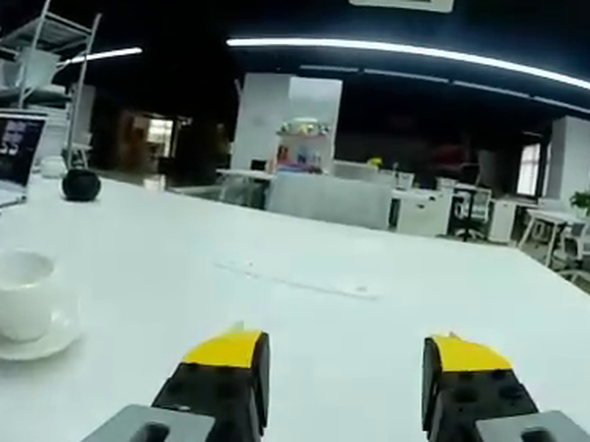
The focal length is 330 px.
- Which is the more faraway one, the tabletop near x=353, y=321 or pixel x=252, y=412?
- The tabletop near x=353, y=321.
- Distance from the tabletop near x=353, y=321 to pixel x=381, y=360?
- 0.3 feet.
- Please report the distance between the lens and pixel x=241, y=161.
- 18.1 feet.
- Give me the depth of pixel x=77, y=92.
- 7.4 feet.
- Which object lies further away from the lens, pixel x=346, y=200 or pixel x=381, y=360?
- Pixel x=346, y=200.
